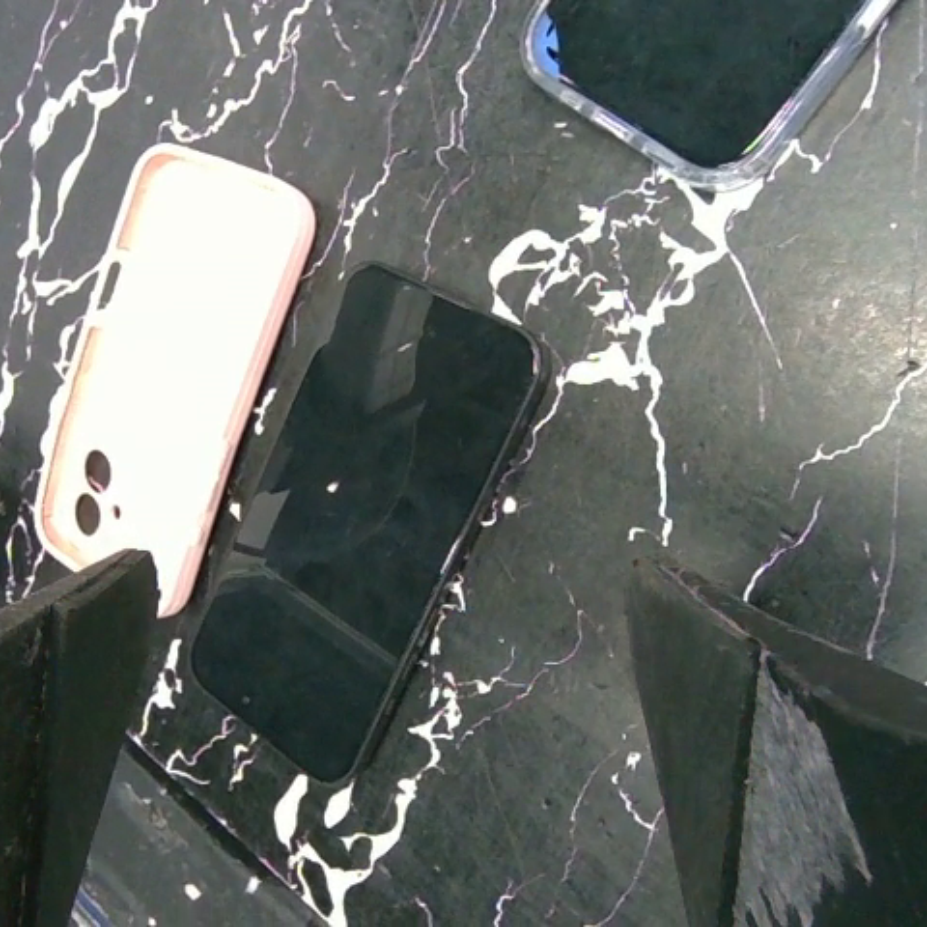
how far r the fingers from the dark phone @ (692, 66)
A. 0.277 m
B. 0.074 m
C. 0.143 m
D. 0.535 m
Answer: C.
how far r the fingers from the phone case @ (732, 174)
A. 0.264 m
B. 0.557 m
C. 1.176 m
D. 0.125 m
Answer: D.
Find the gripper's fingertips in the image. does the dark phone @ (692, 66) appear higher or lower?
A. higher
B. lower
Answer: A.
